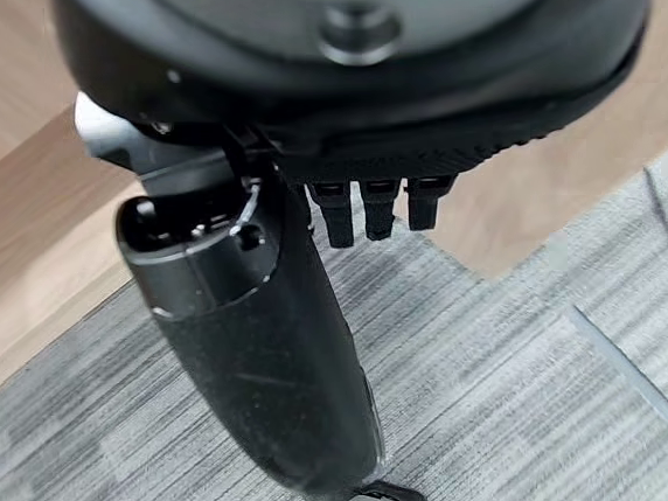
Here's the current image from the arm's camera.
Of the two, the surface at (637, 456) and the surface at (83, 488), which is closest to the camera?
The surface at (637, 456).
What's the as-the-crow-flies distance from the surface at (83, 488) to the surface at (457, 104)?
77.5 centimetres.
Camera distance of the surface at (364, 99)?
5.4 centimetres.
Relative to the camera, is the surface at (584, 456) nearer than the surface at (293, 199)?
Nope.
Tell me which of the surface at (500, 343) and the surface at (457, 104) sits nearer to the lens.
The surface at (457, 104).
